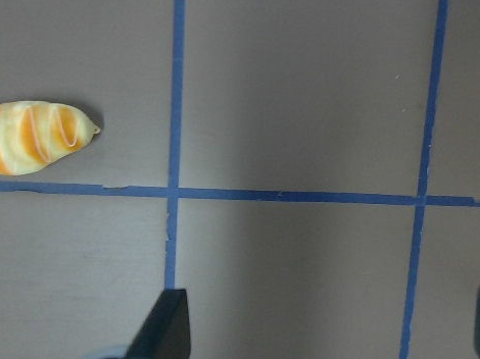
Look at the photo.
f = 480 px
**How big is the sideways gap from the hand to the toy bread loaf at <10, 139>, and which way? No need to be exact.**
left: 0.25 metres

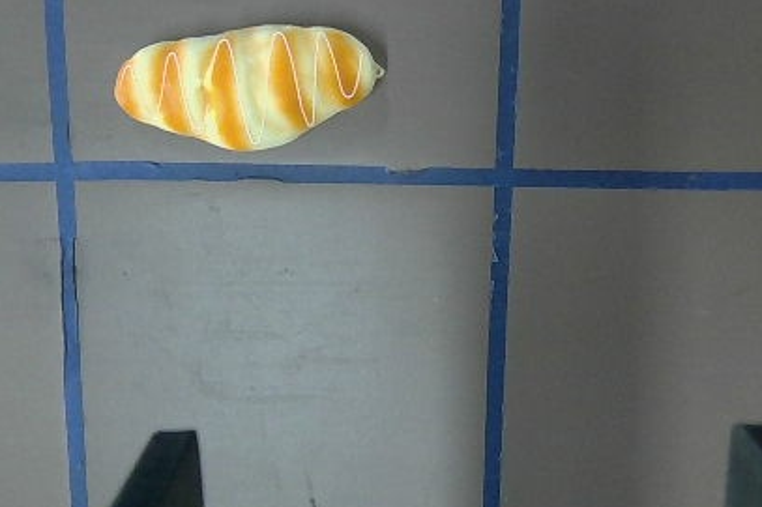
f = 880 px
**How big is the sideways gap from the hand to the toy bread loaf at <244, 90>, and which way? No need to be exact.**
left: 0.10 metres

